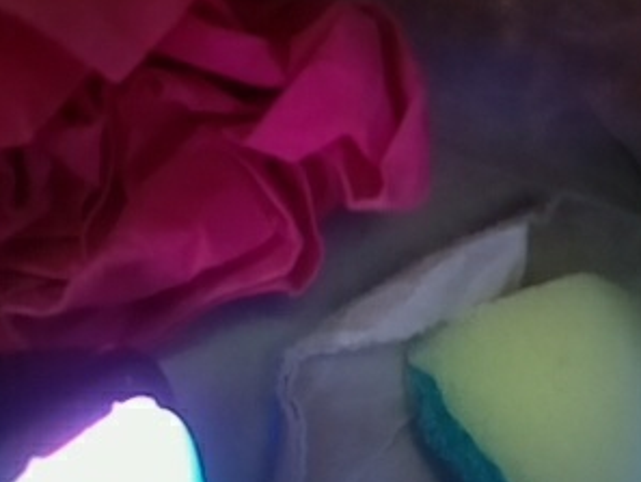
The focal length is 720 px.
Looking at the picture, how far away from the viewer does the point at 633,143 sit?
0.10 meters

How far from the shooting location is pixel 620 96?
93 mm

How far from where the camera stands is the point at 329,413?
90 millimetres

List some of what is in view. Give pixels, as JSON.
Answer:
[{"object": "crumpled red cloth", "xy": [78, 111]}, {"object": "green sponge", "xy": [583, 413]}]

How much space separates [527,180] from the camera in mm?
98

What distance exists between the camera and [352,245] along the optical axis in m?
0.09

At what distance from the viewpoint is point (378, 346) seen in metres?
0.09

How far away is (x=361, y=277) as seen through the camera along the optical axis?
0.10 meters

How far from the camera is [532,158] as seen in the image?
97mm
